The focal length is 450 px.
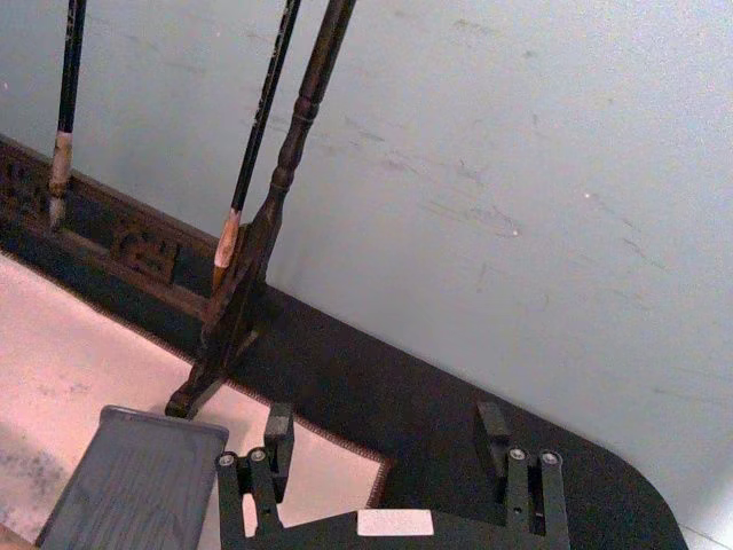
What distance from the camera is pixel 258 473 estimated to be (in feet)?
0.439

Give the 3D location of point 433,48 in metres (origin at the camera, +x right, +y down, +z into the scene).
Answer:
(0.056, -0.183, 0.362)

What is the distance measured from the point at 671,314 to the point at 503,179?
0.184m

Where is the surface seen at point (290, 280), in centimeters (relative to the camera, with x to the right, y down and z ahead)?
(-7.7, 0.5, 47.2)

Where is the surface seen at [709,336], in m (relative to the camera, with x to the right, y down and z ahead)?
(0.293, 0.052, 0.379)

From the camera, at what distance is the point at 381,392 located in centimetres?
38.7

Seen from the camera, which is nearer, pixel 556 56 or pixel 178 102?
pixel 556 56

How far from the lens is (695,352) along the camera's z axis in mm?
386

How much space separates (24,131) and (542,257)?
563mm

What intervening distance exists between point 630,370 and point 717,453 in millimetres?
112

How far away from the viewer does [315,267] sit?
1.505ft

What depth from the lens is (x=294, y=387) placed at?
0.354 meters

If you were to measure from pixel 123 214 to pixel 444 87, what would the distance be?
26.3 centimetres

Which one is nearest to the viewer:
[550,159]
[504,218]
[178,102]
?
[550,159]

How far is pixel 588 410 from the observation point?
0.430m

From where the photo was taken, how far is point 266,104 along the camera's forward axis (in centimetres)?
23.7

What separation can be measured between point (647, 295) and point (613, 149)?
128 millimetres

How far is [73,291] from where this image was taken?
0.354 meters

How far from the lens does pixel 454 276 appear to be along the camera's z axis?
0.423m

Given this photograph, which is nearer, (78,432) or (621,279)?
(78,432)

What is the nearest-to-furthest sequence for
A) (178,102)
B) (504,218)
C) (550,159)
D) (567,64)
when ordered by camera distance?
1. (567,64)
2. (550,159)
3. (504,218)
4. (178,102)

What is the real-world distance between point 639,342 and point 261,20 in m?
0.436
